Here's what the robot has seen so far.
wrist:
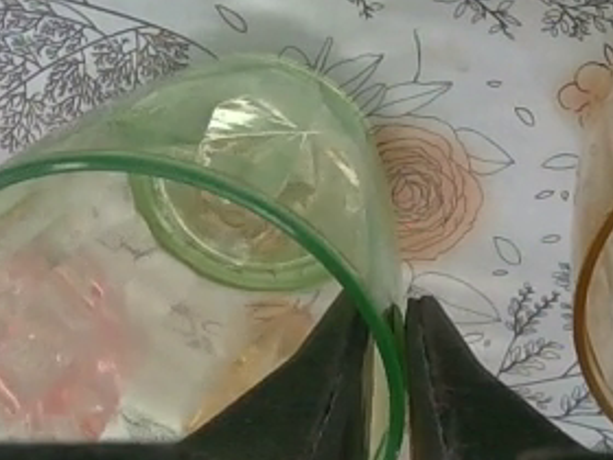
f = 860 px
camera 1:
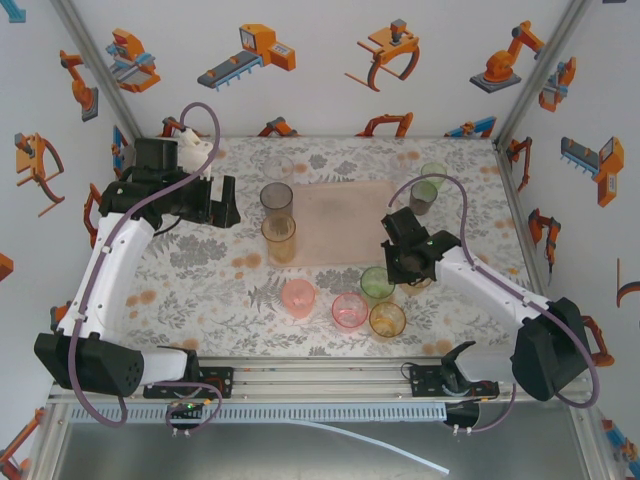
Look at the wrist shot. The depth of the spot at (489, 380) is 10cm.
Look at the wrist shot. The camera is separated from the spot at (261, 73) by 20cm.
